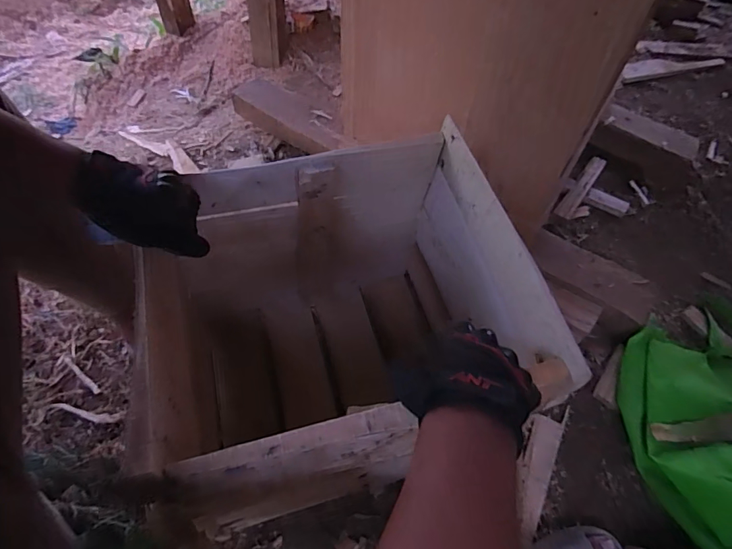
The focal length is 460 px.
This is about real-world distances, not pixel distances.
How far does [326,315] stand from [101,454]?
0.431 metres

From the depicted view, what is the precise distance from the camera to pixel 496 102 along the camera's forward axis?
75.0 cm

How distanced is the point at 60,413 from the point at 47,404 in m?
0.027

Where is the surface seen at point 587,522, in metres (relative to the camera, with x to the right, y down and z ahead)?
(0.354, 0.396, 0.728)

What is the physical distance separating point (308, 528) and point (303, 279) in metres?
0.400

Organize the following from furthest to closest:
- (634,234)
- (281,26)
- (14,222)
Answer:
(281,26), (634,234), (14,222)

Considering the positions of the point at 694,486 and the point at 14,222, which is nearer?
the point at 14,222

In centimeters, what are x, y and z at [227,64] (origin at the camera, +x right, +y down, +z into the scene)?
(-45.1, -68.3, 148.8)

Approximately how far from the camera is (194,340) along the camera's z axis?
82.1 cm

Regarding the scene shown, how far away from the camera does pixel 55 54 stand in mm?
2063

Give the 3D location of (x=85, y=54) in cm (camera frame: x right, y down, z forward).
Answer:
(-120.9, -94.8, 196.6)

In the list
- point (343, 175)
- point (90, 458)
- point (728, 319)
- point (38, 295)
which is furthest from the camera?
point (728, 319)

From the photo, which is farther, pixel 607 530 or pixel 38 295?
pixel 38 295

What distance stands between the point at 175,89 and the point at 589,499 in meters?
1.603

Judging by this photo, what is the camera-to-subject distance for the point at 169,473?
15.11 inches

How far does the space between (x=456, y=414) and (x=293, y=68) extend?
1.378m

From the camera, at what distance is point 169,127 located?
139.3cm

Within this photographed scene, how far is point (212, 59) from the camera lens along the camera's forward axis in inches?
60.11

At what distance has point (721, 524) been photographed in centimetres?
63.0

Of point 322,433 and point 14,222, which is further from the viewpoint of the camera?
point 14,222

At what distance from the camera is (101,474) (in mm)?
685

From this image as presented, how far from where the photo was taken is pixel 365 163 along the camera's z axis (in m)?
0.621

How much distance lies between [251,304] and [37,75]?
5.784 ft
